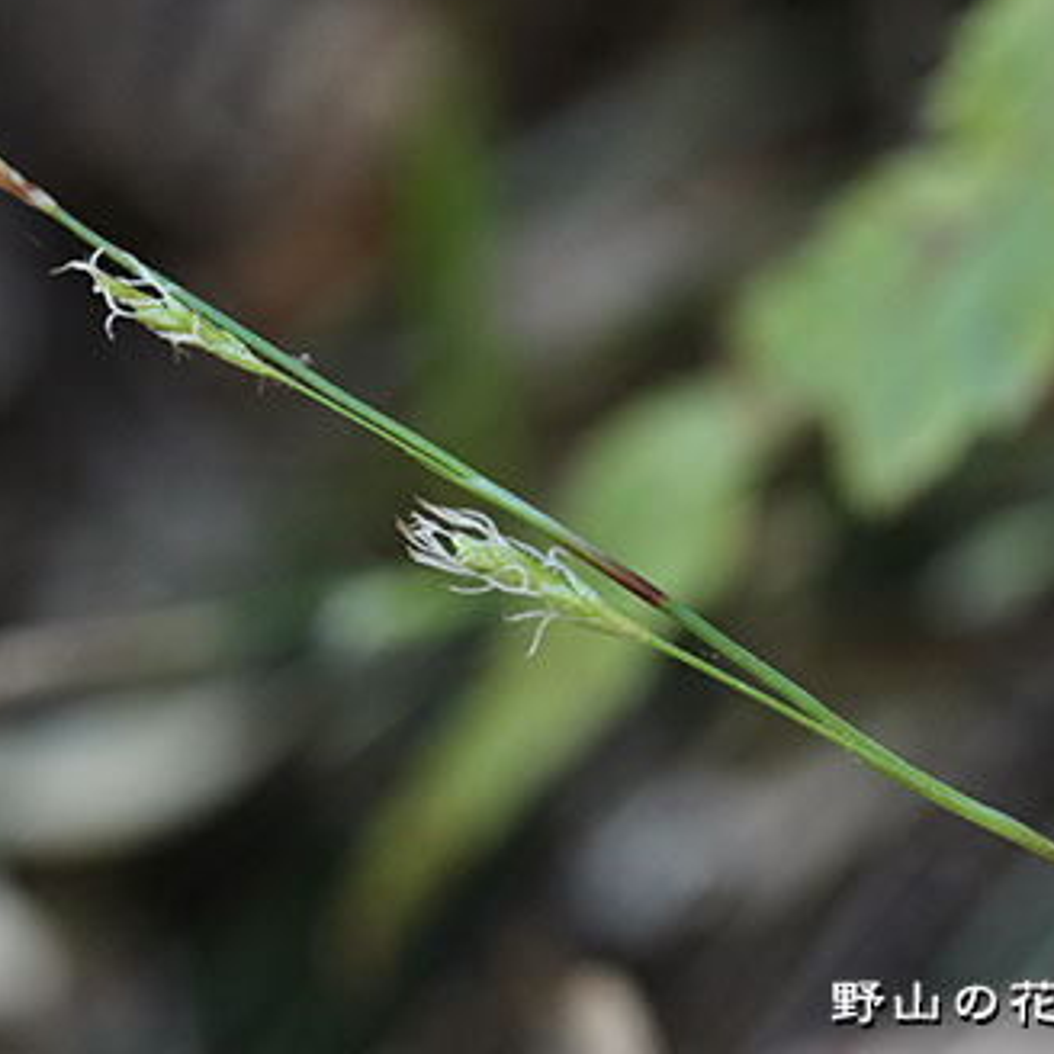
### How far apart are the surface at (554, 409) and the flowering stem at (669, 608) in real space, point to point?
A: 20.4 cm B: 30.8 cm C: 46.7 cm D: 13.4 cm
D

### What's the camera's distance to the blurred green leaf at (576, 676)?
A: 31.5 cm B: 18.8 cm
B

### The blurred green leaf at (576, 676) from the surface at (936, 650), distance?
A: 3.7 cm B: 6.2 cm
A

### Seen from the camera, which is farther off, the surface at (554, 409) or the flowering stem at (669, 608)?
A: the surface at (554, 409) B: the flowering stem at (669, 608)
A

